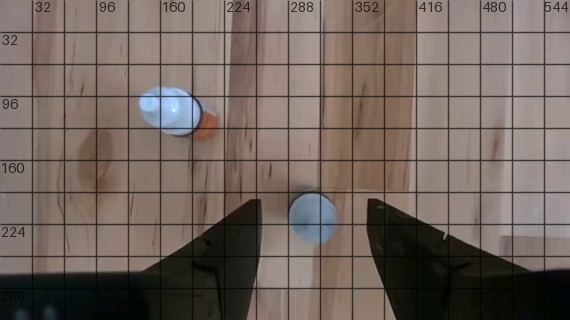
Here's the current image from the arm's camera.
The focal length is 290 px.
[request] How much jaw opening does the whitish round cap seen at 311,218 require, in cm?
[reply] 1.7 cm.
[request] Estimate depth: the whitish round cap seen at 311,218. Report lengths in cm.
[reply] 10.0 cm.
